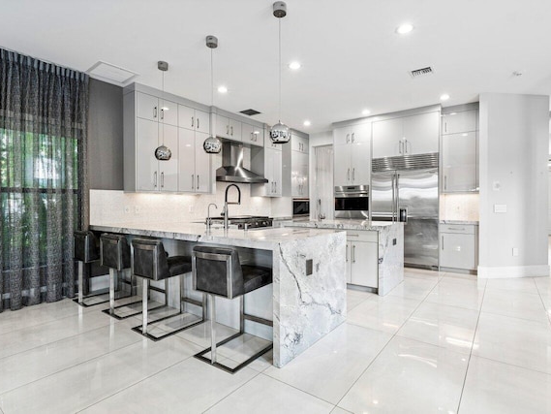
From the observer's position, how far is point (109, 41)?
10.8 feet

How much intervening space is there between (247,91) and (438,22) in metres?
2.72

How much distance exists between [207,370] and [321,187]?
5.96m

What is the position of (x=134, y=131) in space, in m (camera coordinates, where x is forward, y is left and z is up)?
(4.40, 1.99, 1.06)

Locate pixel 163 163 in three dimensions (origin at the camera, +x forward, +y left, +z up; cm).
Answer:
(472, 169, 66)

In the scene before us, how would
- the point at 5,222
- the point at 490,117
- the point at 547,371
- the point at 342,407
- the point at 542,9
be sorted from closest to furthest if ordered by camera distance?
the point at 342,407, the point at 547,371, the point at 542,9, the point at 5,222, the point at 490,117

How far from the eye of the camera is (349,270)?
13.8 feet

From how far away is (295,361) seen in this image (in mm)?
2308

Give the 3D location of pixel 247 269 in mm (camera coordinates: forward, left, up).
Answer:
(2625, 236, -524)

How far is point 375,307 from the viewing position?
3461 millimetres

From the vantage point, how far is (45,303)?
3697mm

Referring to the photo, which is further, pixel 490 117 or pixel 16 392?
pixel 490 117

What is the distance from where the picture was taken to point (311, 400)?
1.84 meters

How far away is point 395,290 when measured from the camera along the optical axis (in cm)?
415

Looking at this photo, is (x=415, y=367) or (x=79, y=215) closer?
(x=415, y=367)

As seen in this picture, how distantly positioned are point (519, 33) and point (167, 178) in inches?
184

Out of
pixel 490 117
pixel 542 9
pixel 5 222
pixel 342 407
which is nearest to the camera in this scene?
pixel 342 407

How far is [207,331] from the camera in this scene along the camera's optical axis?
9.39ft

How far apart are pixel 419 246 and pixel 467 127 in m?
2.20

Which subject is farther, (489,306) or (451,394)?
(489,306)

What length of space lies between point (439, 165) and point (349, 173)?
1.67m

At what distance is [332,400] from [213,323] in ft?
3.12

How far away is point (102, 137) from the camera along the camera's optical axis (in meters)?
4.38
